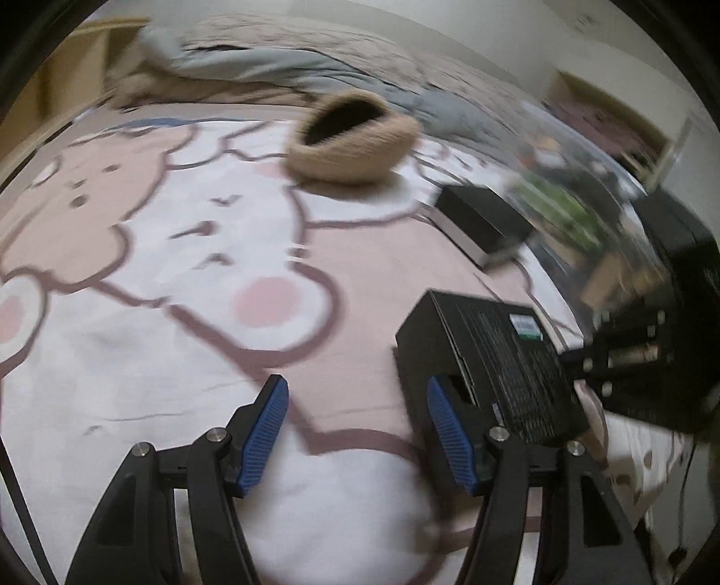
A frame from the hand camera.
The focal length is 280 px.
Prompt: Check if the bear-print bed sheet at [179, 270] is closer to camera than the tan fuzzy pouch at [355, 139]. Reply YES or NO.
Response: YES

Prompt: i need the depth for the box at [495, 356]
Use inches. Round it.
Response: 5in

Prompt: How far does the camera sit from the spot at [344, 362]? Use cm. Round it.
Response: 16cm

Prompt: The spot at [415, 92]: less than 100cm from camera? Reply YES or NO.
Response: YES

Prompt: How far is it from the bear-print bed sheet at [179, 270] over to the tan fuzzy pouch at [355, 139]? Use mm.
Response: 196mm

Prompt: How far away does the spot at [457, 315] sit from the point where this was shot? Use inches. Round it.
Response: 5in

